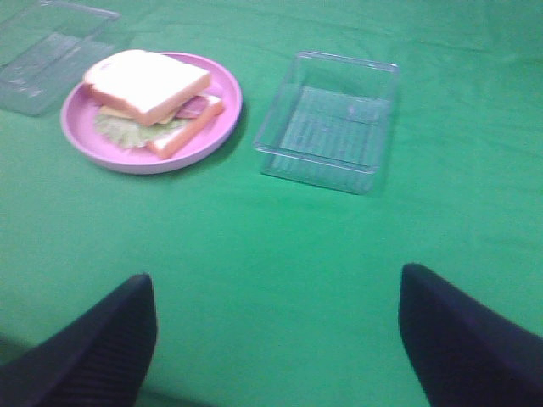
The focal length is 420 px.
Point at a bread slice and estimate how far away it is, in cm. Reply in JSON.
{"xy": [142, 84], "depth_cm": 49.2}
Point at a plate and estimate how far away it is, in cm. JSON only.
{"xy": [80, 109], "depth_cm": 51.1}
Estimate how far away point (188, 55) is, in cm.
57.0
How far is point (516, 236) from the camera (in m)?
0.42
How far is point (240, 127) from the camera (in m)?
0.52
